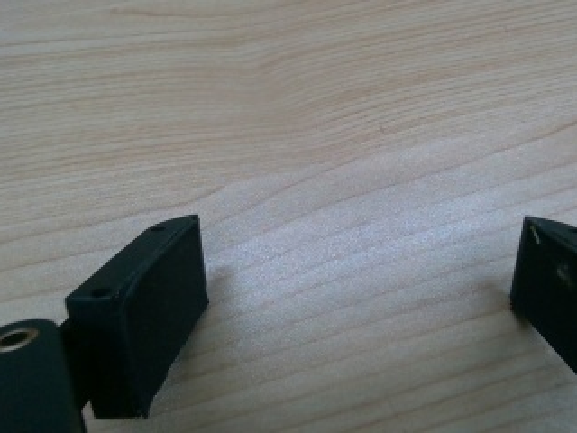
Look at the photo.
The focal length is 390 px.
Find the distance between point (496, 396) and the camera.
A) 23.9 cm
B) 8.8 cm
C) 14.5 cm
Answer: B
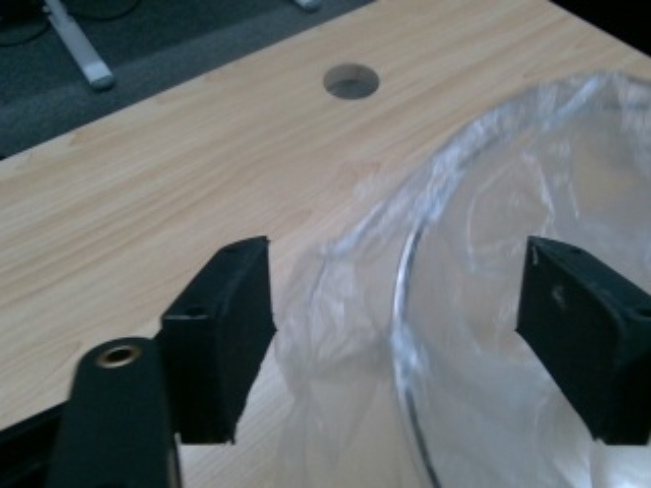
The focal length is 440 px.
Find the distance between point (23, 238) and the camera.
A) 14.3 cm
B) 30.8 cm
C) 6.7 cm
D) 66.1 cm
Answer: B
